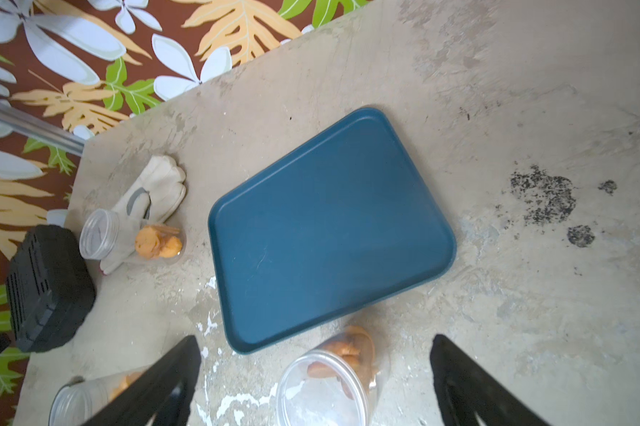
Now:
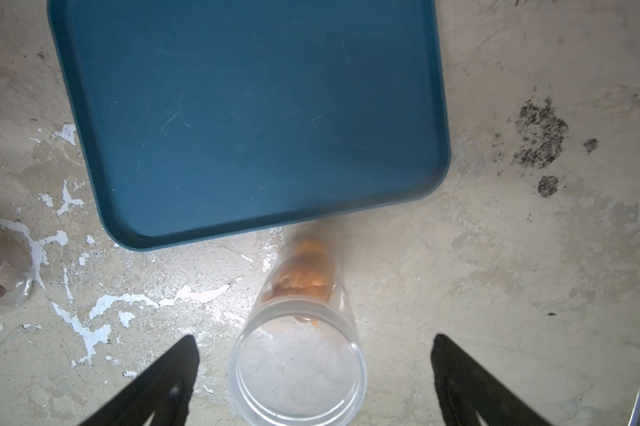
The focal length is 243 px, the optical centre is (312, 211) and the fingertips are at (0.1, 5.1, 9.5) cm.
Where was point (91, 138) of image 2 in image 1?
[222, 282]
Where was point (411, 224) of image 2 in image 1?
[446, 301]
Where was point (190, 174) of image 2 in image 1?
[274, 293]
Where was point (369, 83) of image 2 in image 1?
[375, 202]
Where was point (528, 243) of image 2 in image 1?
[593, 300]
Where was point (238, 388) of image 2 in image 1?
out of view
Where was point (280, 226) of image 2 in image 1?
[335, 320]
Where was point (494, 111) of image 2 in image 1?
[485, 190]
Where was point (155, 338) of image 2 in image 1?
out of view
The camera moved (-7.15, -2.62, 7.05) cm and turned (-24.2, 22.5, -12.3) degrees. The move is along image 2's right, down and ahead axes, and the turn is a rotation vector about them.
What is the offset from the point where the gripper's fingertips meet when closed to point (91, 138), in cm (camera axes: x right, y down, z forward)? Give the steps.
Same point in image 1: (222, 282)
Lens distortion: small
With the camera's turn undone = (222, 282) rotated by (24.2, -22.5, 12.3) degrees = (84, 143)
Parallax in x = 84 - 91 = -7 px, too small to triangulate
Depth ≈ 21.1 cm
Right of the camera ≈ -19.3 cm
Down from the camera ≈ -6.0 cm
Offset = (right, down, depth) - fingertips = (-19.3, -6.0, 21.1) - (0.1, 5.1, 9.5) = (-19.4, -11.1, 11.6) cm
Is that point where the fingertips would close? no
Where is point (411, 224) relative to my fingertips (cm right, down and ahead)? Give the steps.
Same point in image 1: (446, 301)
Lens distortion: small
With the camera's turn undone = (446, 301) rotated by (24.2, -22.5, 12.3) degrees = (326, 203)
Parallax in x = 326 - 411 = -85 px
Pixels from centre = 326 - 312 = 14 px
Depth = (focal length * move right - pixels from centre * move ahead) / parallax = (243 * (-7.15) - 14 * 7.05) / (-85) = (-1737.45 - 98.7) / (-85) = -1836.15 / (-85) = 21.6 cm
Right of the camera = (x - centre x) * depth / focal length = (411 - 312) * 21.6 / 243 = 8.8 cm
Down from the camera = (y - centre y) * depth / focal length = (224 - 211) * 21.6 / 243 = 1.2 cm
Offset = (right, down, depth) - fingertips = (8.8, 1.2, 21.6) - (0.1, 5.1, 9.5) = (8.7, -3.9, 12.1) cm
Is that point where the fingertips would close? no
